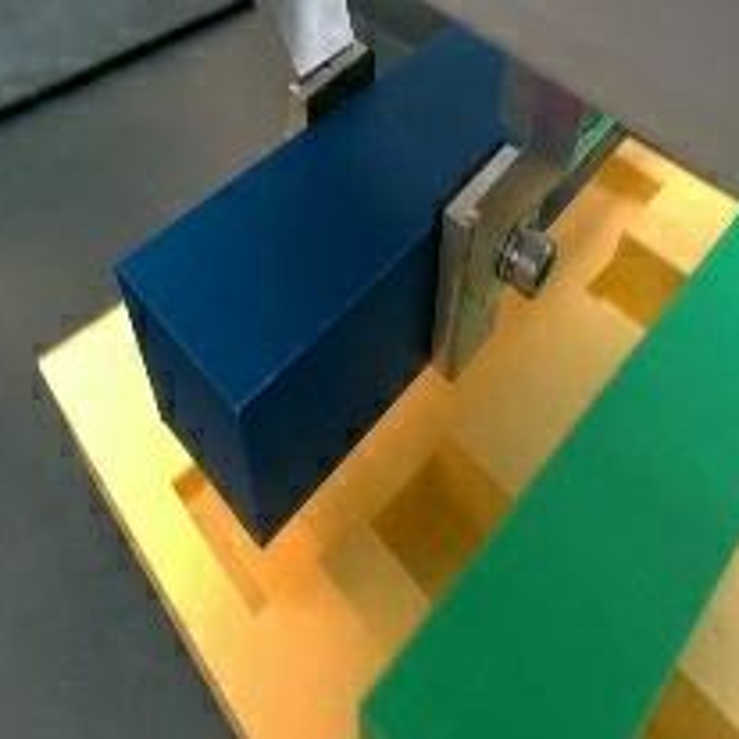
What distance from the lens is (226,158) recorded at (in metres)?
0.328

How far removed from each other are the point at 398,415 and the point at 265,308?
0.078 meters

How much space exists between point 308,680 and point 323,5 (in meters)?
0.114

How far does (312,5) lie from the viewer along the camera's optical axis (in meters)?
0.125

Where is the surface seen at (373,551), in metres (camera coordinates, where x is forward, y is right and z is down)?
(0.141, 0.001, 0.035)

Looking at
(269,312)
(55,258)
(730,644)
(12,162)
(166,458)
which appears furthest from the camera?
(12,162)

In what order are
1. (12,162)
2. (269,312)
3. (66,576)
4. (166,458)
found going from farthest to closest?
(12,162)
(66,576)
(166,458)
(269,312)

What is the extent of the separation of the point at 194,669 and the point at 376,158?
0.440 feet

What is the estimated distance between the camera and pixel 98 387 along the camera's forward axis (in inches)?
6.60

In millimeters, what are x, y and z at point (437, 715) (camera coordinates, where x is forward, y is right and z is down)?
(95, 12, 45)

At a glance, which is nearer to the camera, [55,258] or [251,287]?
[251,287]

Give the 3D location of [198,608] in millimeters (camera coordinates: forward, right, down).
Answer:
(132, -41, 43)

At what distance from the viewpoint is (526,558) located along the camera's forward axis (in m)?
0.110

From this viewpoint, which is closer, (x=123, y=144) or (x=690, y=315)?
(x=690, y=315)

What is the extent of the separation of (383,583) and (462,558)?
0.040 meters

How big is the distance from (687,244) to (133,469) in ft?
0.649

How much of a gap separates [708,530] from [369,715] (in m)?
0.075

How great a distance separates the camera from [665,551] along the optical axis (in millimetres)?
111

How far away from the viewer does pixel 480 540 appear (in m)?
0.170

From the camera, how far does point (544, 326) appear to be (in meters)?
0.183

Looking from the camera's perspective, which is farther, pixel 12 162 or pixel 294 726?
pixel 12 162

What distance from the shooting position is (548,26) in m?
0.060

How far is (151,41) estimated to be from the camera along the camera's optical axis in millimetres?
392
